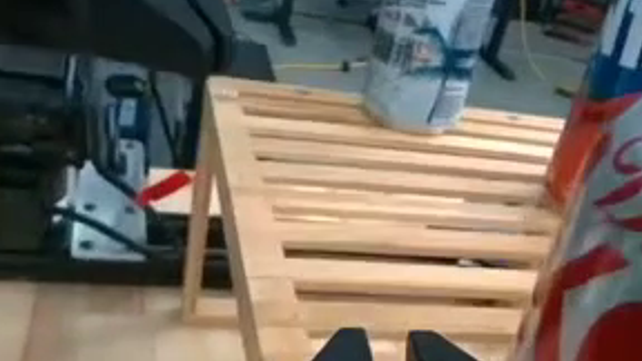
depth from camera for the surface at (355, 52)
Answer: Close to 3977 mm.
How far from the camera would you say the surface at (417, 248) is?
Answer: Its depth is about 295 mm.
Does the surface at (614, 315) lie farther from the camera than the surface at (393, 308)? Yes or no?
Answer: no
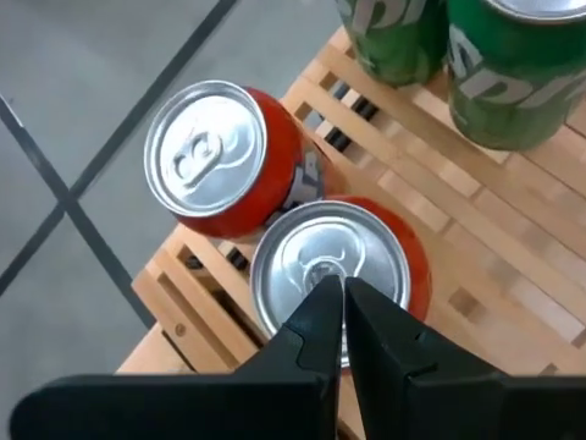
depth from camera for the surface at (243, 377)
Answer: Close to 36 mm.
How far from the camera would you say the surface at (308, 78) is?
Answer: Its depth is about 275 mm.
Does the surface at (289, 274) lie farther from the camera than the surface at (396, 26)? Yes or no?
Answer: no
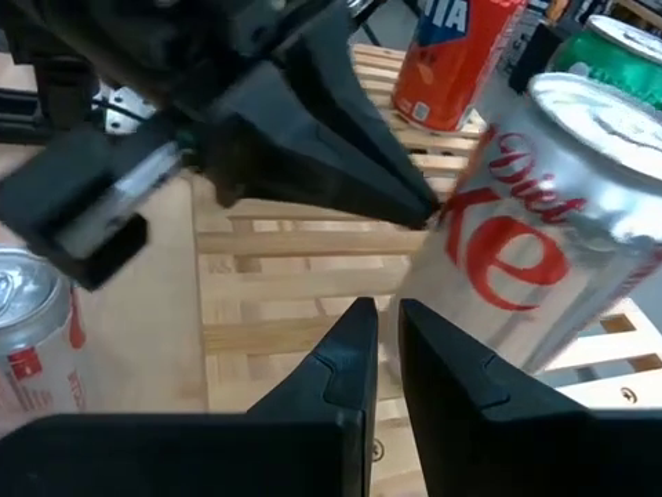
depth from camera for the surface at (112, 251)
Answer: Close to 161 mm.
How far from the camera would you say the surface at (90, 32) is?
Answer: Its depth is about 154 mm.
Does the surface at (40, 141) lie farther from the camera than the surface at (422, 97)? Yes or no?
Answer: yes
